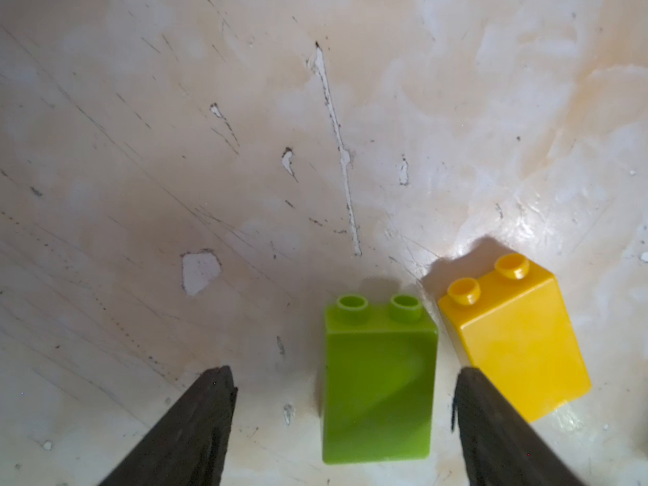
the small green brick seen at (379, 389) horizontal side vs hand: Right
